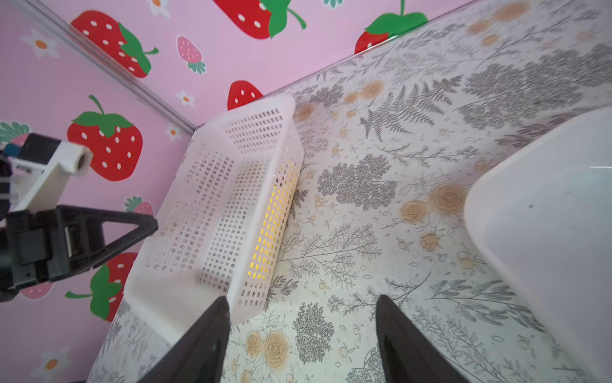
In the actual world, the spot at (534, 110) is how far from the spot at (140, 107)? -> 0.932 m.
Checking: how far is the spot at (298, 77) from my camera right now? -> 0.582 m.
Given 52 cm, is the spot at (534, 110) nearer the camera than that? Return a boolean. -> True
